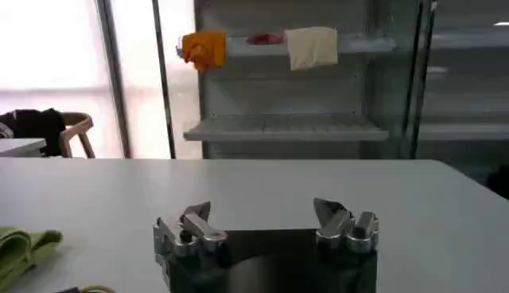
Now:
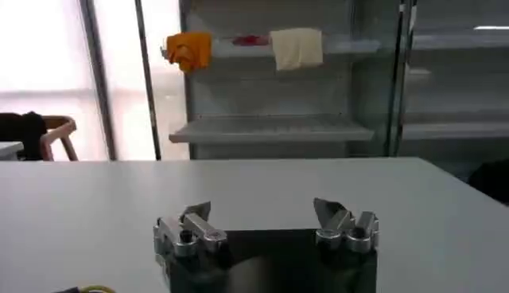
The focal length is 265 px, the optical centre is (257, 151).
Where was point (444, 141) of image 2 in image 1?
[462, 142]
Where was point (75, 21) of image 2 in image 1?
[93, 20]
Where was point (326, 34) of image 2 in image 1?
[340, 33]
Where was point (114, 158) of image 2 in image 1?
[128, 156]
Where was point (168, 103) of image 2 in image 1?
[182, 101]
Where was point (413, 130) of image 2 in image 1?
[429, 131]
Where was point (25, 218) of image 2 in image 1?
[53, 213]
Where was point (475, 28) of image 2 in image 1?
[496, 24]
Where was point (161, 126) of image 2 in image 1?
[176, 124]
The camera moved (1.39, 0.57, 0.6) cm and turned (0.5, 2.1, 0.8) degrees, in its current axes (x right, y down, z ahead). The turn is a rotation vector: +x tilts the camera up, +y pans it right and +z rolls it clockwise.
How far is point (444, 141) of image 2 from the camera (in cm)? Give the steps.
Match in image 1: (462, 142)
Lens distortion: small
Without the rotation = (462, 142) rotated by (-0.5, -2.1, -0.8) degrees = (447, 142)
Parallax in x = 447 − 444 = 3 px, too small to triangulate
Estimated depth ≈ 138.6 cm
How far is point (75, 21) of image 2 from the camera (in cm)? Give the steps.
Match in image 1: (93, 20)
Lens distortion: small
Without the rotation = (93, 20) rotated by (-0.5, -2.1, -0.8) degrees = (78, 22)
Parallax in x = 78 − 75 = 3 px, too small to triangulate
Estimated depth ≈ 167.7 cm
